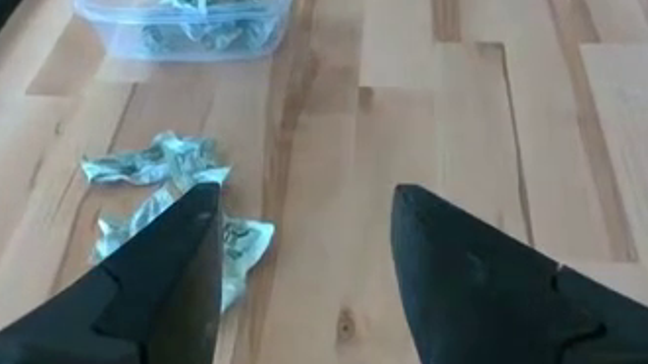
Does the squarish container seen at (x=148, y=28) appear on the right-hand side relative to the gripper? no
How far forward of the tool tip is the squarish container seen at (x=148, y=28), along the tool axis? 30.3 cm
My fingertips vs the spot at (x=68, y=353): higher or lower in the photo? higher
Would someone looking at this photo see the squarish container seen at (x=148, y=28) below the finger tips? no
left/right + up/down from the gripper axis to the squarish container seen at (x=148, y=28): left by 7.7 cm / down by 4.1 cm
